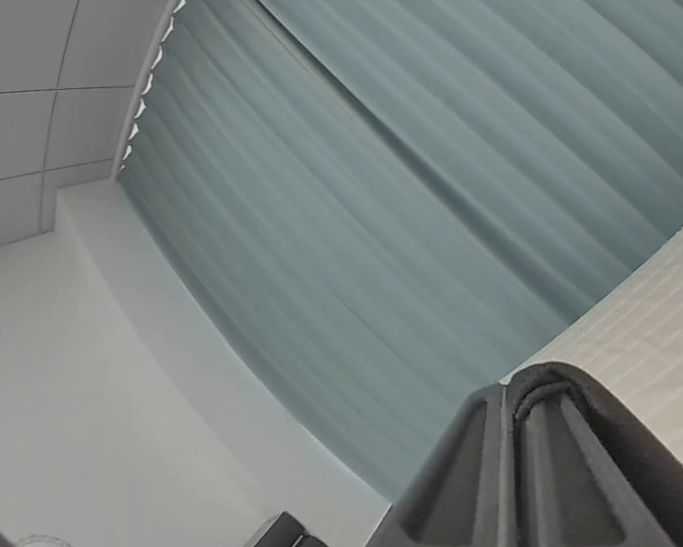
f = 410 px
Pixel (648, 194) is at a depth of 1.1 metres.
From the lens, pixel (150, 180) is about 2.7 metres away.
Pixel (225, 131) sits 2.1 metres from the camera.
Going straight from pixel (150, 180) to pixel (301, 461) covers 1.9 metres.
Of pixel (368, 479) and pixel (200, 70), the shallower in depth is pixel (200, 70).
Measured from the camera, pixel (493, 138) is 1.3 metres away.
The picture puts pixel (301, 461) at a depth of 2.5 metres.
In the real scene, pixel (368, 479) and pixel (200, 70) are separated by 2.5 metres, point to point.
